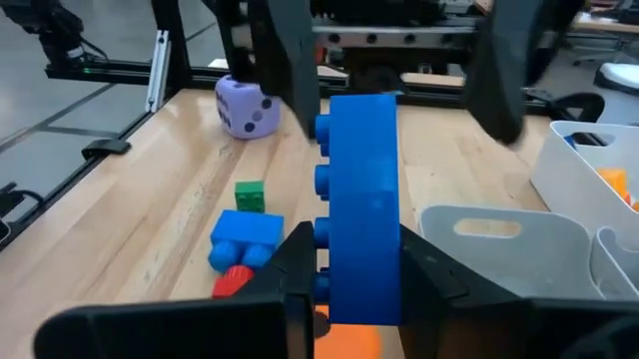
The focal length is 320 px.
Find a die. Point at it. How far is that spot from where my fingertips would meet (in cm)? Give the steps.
Where the fingertips would meet: at (352, 235), depth ≈ 10.9 cm
Die: at (250, 110), depth ≈ 46.6 cm
Ahead = object depth - fingertip depth = 46.6 - 10.9 = 35.7 cm
Right of the fingertips ≈ -11.3 cm
Down from the fingertips ≈ -12.1 cm
Distance = sqrt(ahead^2 + right^2 + down^2) = sqrt(35.7^2 + (-11.3)^2 + (-12.1)^2) = 39.4 cm
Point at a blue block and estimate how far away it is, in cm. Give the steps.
Pixel: (355, 129)
Edges: (355, 96), (359, 323)
Apparent size = sqrt((359 - 355)^2 + (323 - 96)^2) = 227 px
Actual size ≈ 6.1 cm
Distance from the camera = focal length * actual size / apparent size = 320 * 6.1 / 227 = 8.6 cm
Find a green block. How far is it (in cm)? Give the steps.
Pixel: (250, 189)
Edges: (236, 197), (263, 196)
Apparent size = sqrt((263 - 236)^2 + (197 - 196)^2) = 27 px
Actual size ≈ 2.9 cm
Distance from the camera = focal length * actual size / apparent size = 320 * 2.9 / 27 = 34.4 cm
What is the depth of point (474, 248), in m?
0.293
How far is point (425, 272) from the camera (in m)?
0.070
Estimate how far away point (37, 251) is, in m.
0.312
